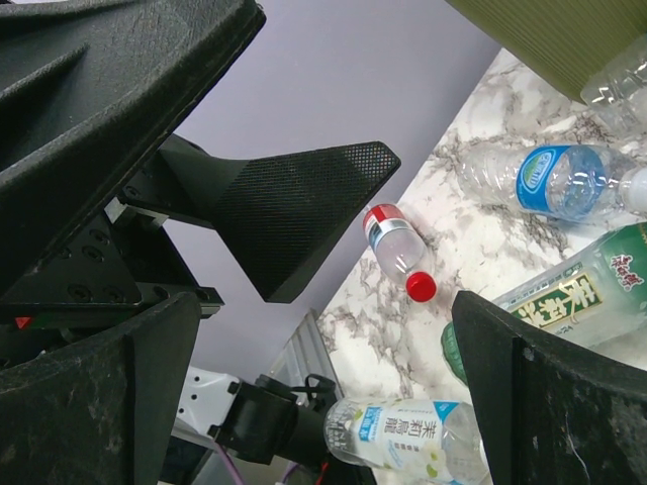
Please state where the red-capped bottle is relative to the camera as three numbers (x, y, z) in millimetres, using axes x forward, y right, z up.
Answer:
(549, 69, 3)
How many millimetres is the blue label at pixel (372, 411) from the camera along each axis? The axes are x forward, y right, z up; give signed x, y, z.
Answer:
(403, 28, -153)
